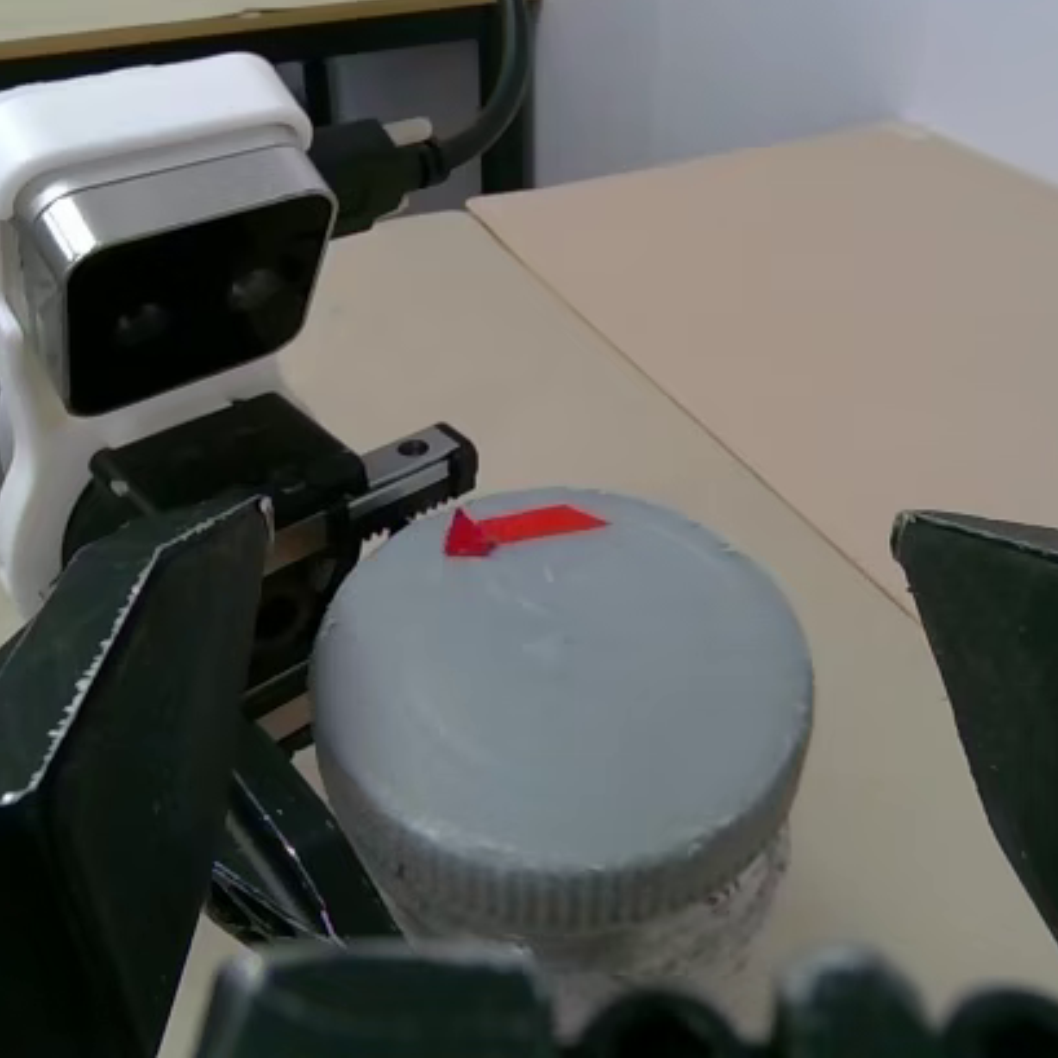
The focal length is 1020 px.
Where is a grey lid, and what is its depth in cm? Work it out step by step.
Location: (565, 720)
Opposite edges: (316, 711), (810, 711)
Apparent size = 810 - 316 = 494 px
Physical size ≈ 4.5 cm
Depth = focal length · physical size / apparent size = 1020 · 4.5 / 494 = 9.3 cm
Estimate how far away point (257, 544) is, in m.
0.094
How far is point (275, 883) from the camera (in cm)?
11.2
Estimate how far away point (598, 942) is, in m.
0.081
